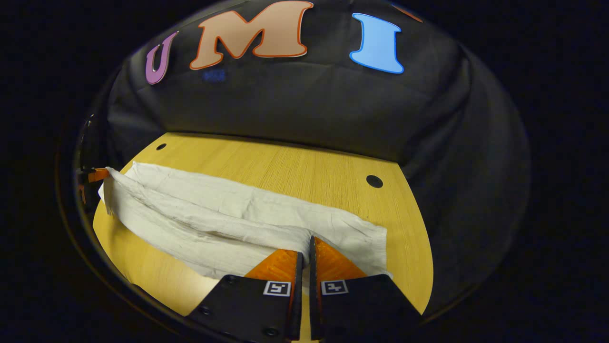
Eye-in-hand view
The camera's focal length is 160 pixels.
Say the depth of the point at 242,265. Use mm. 157 millimetres.
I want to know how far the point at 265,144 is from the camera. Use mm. The depth is 522 millimetres.
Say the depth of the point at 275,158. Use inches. 18.1 inches.
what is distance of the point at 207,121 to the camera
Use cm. That's 46.3 centimetres.
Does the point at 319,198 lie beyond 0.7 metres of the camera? no
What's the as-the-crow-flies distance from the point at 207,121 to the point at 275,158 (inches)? About 12.9 inches.
